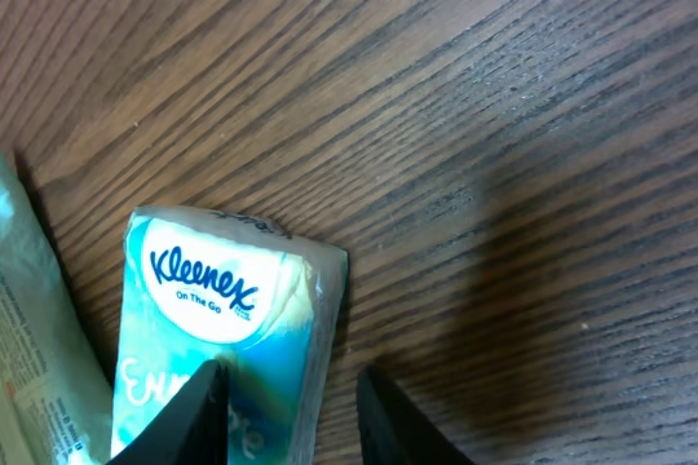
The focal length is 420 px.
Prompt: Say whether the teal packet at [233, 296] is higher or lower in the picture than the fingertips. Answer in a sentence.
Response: In the picture, the teal packet at [233, 296] appears higher than the fingertips.

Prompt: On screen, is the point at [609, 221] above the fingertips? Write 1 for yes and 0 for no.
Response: 1.

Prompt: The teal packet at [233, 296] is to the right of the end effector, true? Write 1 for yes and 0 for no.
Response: 0

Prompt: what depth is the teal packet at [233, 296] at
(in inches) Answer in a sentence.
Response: It's about 3.6 inches away.

